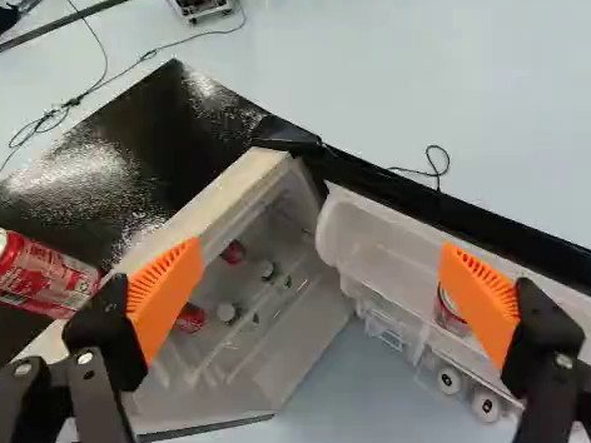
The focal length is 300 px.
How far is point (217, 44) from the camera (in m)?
2.335
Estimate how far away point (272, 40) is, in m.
2.190
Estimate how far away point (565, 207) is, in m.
1.067
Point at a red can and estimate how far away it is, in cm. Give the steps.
Location: (34, 274)
Edge pixels: (16, 307), (34, 241)
Size in the image = √((34 - 16)² + (307 - 241)²) = 68 px
True size ≈ 5.8 cm
Distance = focal length × true size / size in the image = 300 × 5.8 / 68 = 25.6 cm
